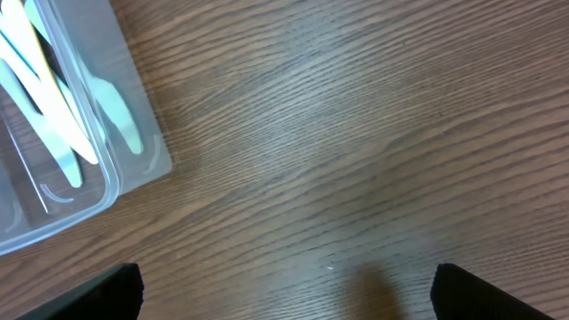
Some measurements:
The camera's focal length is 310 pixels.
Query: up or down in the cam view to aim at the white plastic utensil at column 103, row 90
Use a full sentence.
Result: From the wrist cam's viewpoint, getting the tool on the white plastic utensil at column 103, row 90 means going up.
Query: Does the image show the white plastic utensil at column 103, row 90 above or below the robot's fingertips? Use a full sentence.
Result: In the image, the white plastic utensil at column 103, row 90 is above the robot's fingertips.
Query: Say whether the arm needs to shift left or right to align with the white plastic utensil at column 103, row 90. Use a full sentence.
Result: From the hand's current position, the white plastic utensil at column 103, row 90 is to the left.
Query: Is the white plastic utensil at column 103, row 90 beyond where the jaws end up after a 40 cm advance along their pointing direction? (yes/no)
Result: no
